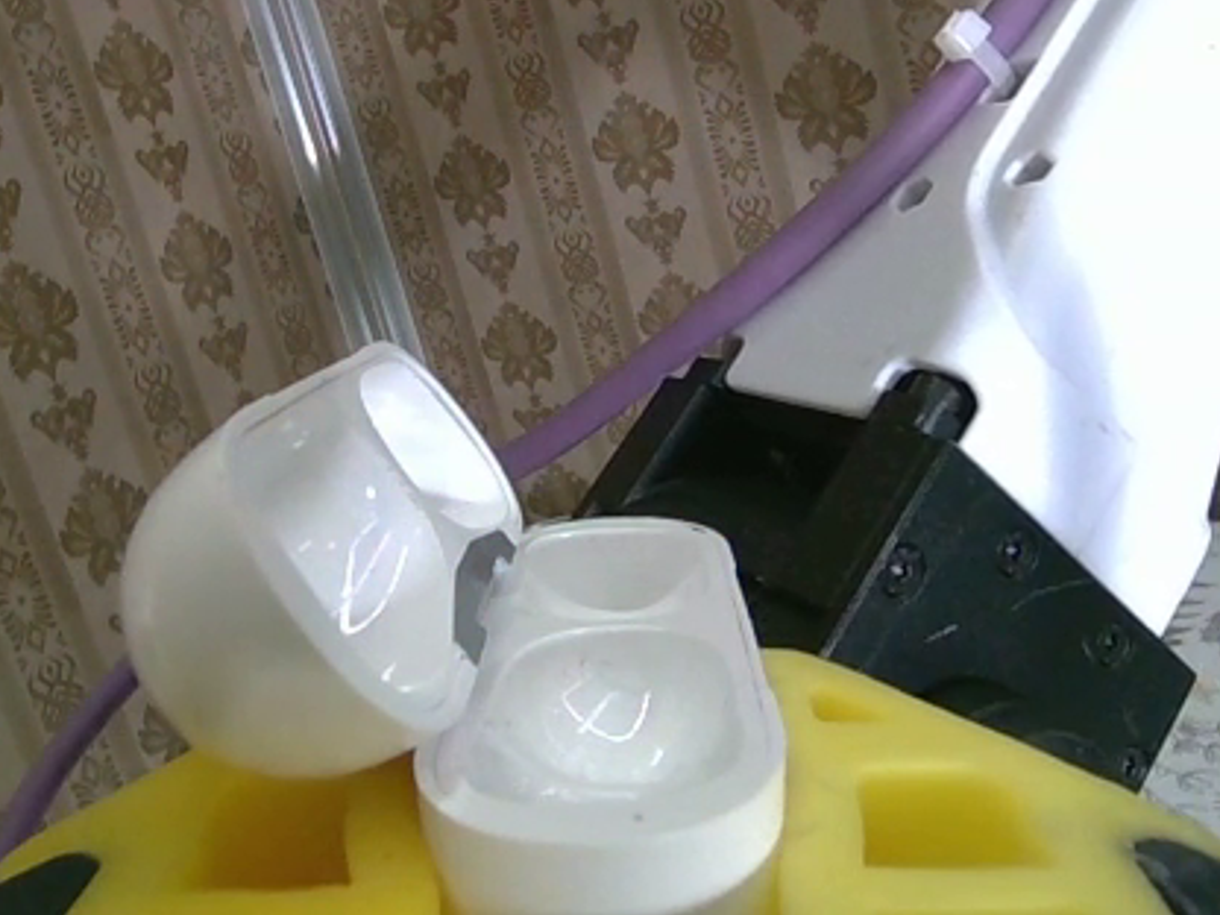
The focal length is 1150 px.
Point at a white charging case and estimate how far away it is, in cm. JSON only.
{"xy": [599, 769], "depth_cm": 6.1}
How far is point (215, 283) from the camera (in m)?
0.820
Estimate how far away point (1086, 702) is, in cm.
14.7
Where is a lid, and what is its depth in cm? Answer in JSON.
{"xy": [306, 579], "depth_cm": 5.8}
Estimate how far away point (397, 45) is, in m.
0.879
